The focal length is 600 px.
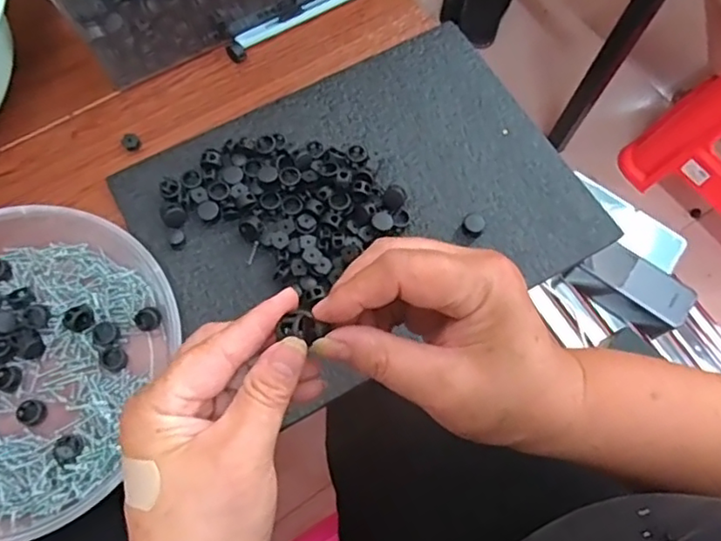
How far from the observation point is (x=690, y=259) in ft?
3.511

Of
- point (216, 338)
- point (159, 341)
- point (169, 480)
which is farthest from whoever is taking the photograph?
point (159, 341)

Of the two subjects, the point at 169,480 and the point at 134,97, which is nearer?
the point at 169,480

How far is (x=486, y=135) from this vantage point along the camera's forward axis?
510mm

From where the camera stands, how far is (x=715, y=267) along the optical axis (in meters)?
1.065

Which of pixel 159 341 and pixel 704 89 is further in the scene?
pixel 704 89

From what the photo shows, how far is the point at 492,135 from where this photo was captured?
51.0 centimetres

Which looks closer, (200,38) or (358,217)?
(358,217)

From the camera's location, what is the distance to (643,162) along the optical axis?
1.091 metres

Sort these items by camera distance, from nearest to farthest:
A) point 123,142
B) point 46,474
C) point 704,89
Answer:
point 46,474, point 123,142, point 704,89

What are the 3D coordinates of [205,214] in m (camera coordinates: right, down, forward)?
(-0.122, -0.044, 0.467)

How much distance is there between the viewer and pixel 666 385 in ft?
0.903

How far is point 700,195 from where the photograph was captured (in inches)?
41.34

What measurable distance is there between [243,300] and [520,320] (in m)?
0.255

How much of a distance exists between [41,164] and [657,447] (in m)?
0.501

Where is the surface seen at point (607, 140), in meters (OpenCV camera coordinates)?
(0.534, -0.282, 1.306)

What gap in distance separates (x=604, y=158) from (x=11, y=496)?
126.9cm

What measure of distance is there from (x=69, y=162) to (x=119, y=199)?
2.79 inches

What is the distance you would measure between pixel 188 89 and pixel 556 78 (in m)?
0.953

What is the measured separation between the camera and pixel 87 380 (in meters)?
0.422

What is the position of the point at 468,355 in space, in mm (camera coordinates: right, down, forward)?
(44, 34, 243)

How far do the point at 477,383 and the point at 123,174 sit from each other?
372mm

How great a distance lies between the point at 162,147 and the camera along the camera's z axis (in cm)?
51.1
